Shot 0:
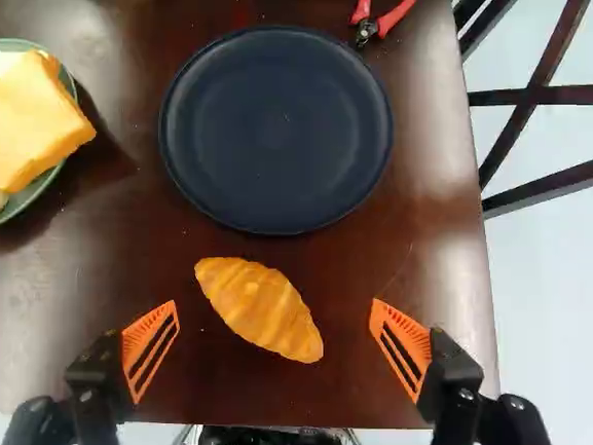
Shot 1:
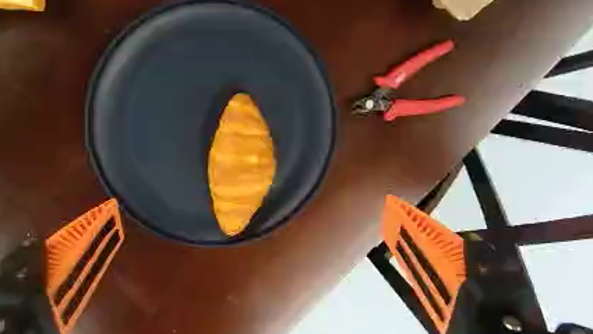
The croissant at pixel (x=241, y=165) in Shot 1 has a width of 6.7 cm.
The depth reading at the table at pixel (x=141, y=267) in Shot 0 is 26.3 cm.
